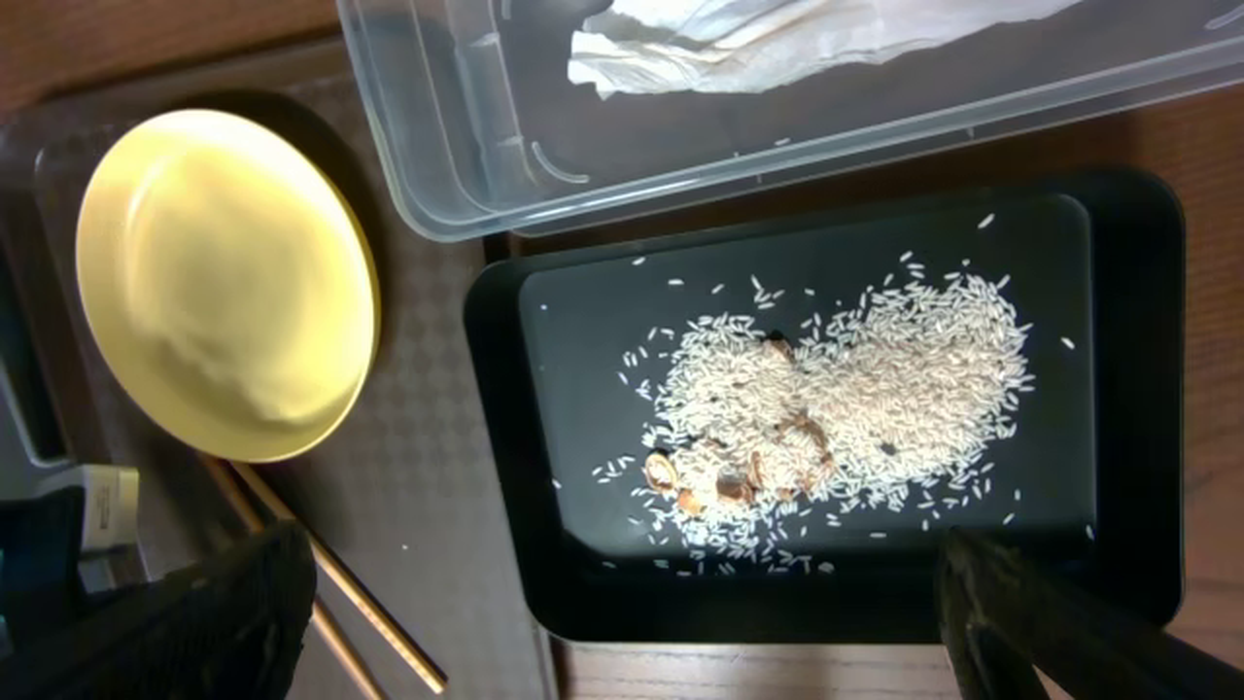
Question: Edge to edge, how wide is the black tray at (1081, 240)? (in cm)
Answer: Approx. 19.4 centimeters.

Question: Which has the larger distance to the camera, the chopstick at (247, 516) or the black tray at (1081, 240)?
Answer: The chopstick.

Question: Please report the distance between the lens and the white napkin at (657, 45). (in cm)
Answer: Approx. 25.0 centimeters.

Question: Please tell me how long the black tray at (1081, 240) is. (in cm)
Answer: Approx. 27.9 centimeters.

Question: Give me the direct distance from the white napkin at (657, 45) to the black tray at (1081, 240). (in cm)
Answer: Approx. 18.8 centimeters.

